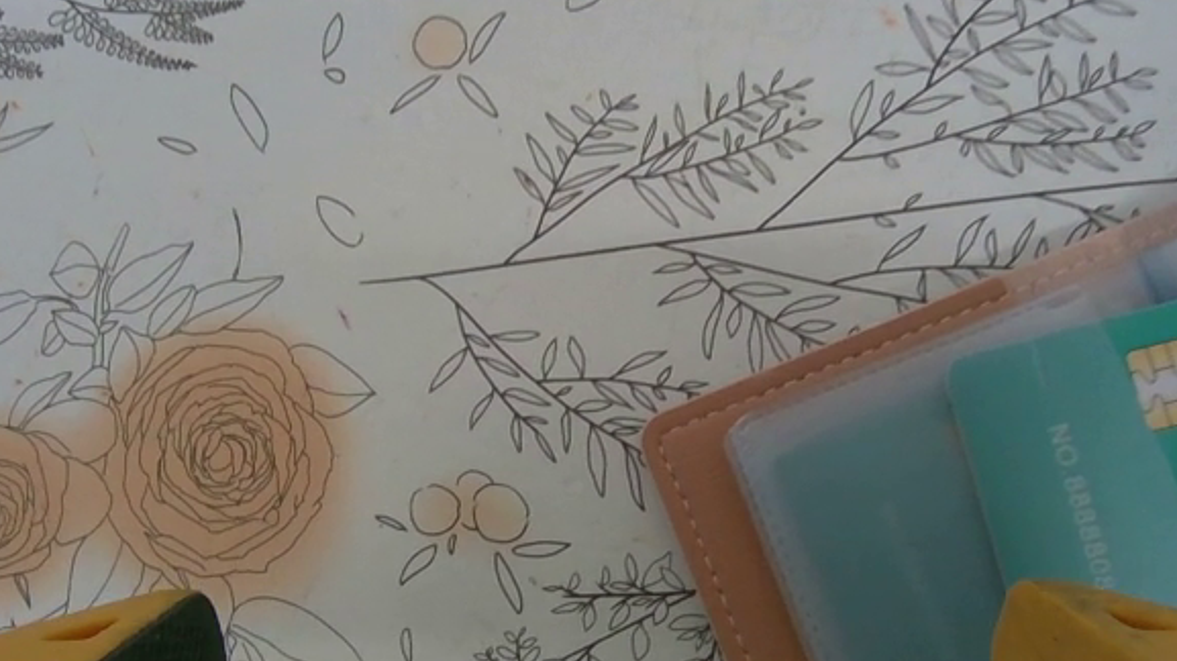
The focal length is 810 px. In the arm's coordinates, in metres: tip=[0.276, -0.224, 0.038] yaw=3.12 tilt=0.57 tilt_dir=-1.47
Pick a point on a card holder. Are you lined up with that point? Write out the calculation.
Card holder: pixel (782, 572)
Going straight down, the gripper lands at: (622, 579)
Offset right in the image ≈ 0.024 m
Offset up in the image ≈ 0.002 m
Image right, in the arm's axes = (cos(yaw), sin(yaw)) = (cos(3.12), sin(3.12)) = (-1.000, 0.022)
Image up, in the arm's axes = (-sin(yaw), cos(yaw)) = (-0.022, -1.000)
Move = offset right × image right + offset up × image up = 0.024 × (-1.000, 0.022) + 0.002 × (-0.022, -1.000) = (-0.024, -0.001) m
Goal = tip + move = (0.276, -0.224) + (-0.024, -0.001) = (0.252, -0.225) m
Distance to move = √((-0.024)² + (-0.001)²) = 0.024 m
Lined up (within 0.02 m)? 0.024 ≥ 0.02, so no
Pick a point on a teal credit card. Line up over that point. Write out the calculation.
Teal credit card: pixel (1102, 431)
Going straight down, the gripper lands at: (622, 579)
Offset right in the image ≈ 0.068 m
Offset up in the image ≈ 0.021 m
Image right, in the arm's axes = (cos(yaw), sin(yaw)) = (cos(3.12), sin(3.12)) = (-1.000, 0.022)
Image up, in the arm's axes = (-sin(yaw), cos(yaw)) = (-0.022, -1.000)
Move = offset right × image right + offset up × image up = 0.068 × (-1.000, 0.022) + 0.021 × (-0.022, -1.000) = (-0.068, -0.020) m
Goal = tip + move = (0.276, -0.224) + (-0.068, -0.020) = (0.208, -0.244) m
Distance to move = √((-0.068)² + (-0.020)²) = 0.071 m
Lined up already (within 0.02 m)? 0.071 ≥ 0.02, so no
